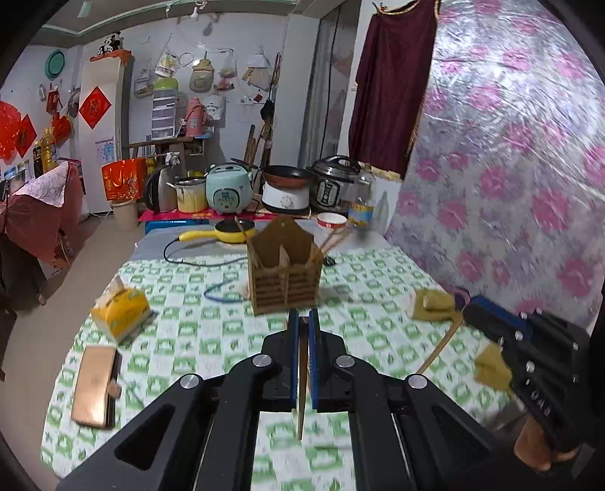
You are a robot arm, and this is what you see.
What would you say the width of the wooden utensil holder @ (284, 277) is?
About 0.15 m.
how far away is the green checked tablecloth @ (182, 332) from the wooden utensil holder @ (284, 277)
About 0.24 m.
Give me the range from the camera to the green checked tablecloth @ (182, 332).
About 0.40 m.
